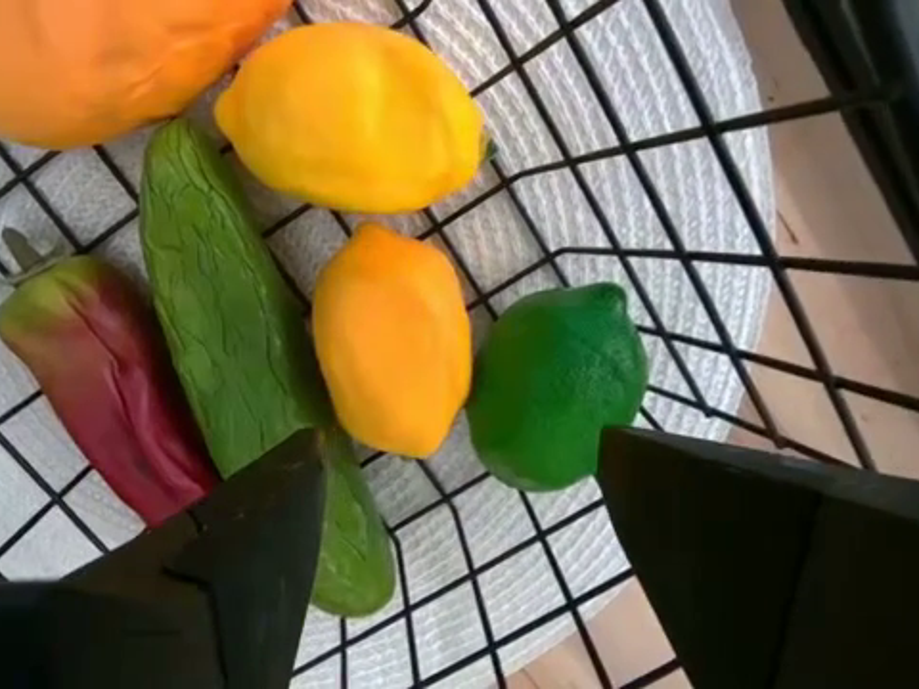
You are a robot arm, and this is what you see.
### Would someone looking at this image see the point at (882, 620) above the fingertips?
no

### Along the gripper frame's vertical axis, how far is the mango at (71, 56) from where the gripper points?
up 6.9cm

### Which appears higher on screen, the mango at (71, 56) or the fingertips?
the mango at (71, 56)

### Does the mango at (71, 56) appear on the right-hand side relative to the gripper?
no

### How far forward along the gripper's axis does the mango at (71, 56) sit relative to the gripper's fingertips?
6.2cm

